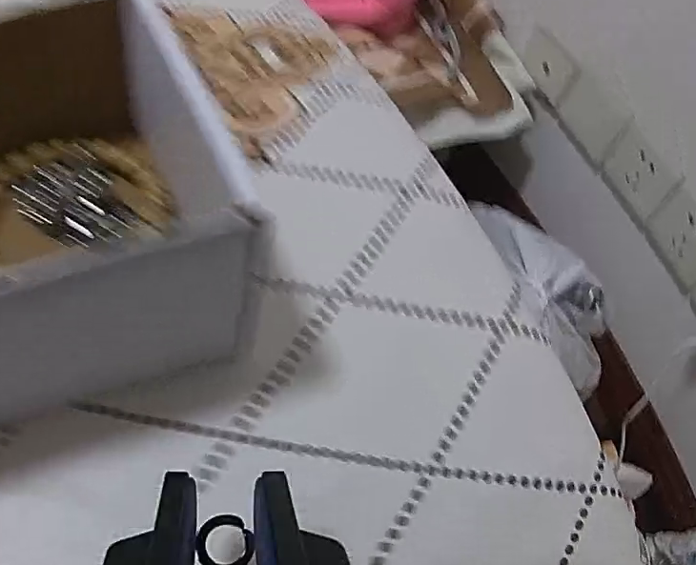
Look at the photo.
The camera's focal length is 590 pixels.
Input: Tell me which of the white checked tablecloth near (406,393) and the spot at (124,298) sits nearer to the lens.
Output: the spot at (124,298)
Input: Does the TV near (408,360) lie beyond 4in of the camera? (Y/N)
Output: not in this picture
